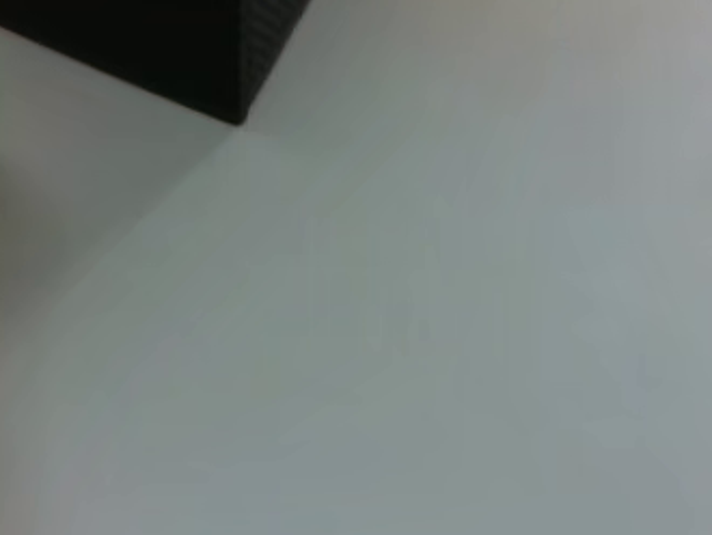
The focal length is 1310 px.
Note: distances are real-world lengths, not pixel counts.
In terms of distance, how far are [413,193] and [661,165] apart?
56 millimetres

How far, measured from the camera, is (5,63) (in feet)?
0.994

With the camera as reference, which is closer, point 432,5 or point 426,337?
point 426,337

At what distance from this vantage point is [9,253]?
28.2cm

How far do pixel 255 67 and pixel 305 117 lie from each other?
24 millimetres

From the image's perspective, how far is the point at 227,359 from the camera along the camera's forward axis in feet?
0.901

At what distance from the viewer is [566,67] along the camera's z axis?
0.313 metres

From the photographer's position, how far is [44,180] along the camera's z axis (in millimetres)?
291

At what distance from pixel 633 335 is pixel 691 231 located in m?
0.029

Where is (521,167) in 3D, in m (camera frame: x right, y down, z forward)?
(0.037, -0.022, 0.299)

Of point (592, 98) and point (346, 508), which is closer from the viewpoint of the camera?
point (346, 508)

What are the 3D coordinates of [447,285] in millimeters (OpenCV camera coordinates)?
(20, 4, 285)

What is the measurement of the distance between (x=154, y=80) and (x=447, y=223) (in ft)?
0.235

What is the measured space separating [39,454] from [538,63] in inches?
5.72

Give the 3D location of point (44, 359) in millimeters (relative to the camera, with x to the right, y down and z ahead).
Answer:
(-65, 19, 272)

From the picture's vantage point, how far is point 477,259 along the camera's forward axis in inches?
11.35

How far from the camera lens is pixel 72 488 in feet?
0.855

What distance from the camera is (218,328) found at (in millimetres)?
278

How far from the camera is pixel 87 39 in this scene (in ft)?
0.921

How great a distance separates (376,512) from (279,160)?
0.275 feet
